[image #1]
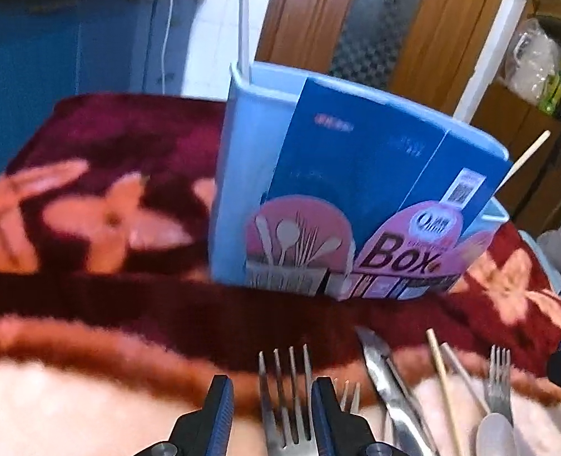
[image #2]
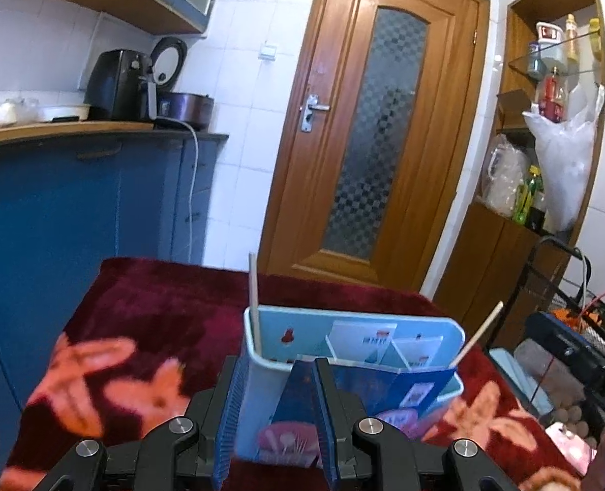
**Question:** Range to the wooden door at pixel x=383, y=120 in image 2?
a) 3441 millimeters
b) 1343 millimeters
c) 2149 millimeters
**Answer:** b

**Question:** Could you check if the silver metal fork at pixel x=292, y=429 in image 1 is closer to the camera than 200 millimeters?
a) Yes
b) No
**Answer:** a

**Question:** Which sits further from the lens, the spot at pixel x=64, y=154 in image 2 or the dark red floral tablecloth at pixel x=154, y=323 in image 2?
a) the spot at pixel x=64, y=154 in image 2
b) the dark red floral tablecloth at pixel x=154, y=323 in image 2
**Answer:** a

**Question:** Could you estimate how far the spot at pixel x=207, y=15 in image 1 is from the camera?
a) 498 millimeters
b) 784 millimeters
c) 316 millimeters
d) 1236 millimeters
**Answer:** d

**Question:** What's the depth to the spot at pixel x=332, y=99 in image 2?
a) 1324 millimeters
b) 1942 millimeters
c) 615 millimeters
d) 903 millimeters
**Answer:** a

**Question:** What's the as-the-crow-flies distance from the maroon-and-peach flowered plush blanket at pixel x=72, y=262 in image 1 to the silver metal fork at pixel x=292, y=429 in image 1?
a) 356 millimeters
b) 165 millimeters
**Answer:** b

